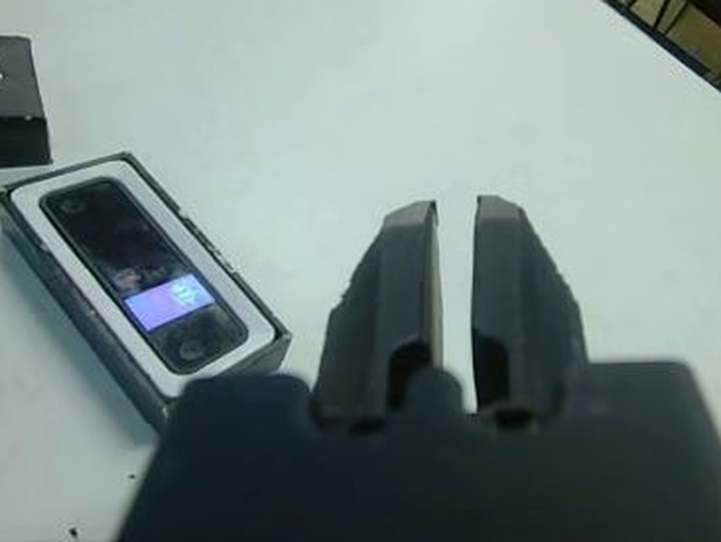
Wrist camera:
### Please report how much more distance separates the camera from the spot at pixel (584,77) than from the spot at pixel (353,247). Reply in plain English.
The spot at pixel (584,77) is farther by 0.194 meters.

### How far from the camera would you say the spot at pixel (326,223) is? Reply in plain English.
It's 0.285 meters away.

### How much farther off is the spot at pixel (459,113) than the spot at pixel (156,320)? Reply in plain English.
About 0.169 meters.

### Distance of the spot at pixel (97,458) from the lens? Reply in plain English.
The spot at pixel (97,458) sits about 0.199 meters away.

